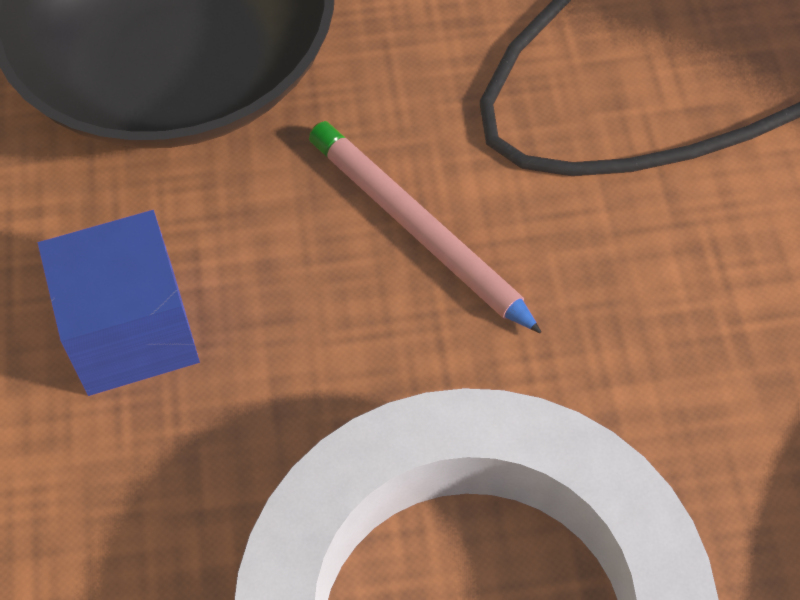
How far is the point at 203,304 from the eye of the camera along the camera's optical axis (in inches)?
15.39

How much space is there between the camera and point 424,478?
1.135 feet

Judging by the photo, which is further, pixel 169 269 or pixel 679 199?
pixel 679 199

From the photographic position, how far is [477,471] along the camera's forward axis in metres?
0.347

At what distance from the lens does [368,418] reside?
345mm

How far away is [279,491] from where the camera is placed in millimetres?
336

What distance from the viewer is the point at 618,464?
0.337 m

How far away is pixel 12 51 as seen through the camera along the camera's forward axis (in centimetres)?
41.0

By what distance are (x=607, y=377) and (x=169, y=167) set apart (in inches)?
5.80

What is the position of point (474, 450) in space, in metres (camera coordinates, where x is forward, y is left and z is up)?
(0.340, -0.019, -0.038)

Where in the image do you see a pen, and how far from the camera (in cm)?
[422, 225], 39.3 cm

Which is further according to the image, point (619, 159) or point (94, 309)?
point (619, 159)

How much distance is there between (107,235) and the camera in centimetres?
36.5

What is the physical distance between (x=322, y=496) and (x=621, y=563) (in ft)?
0.245

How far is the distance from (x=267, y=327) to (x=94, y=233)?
55mm

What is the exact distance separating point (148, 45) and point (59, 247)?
0.323 feet

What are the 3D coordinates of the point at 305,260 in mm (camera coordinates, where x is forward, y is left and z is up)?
(398, 28, 12)

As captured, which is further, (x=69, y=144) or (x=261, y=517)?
(x=69, y=144)
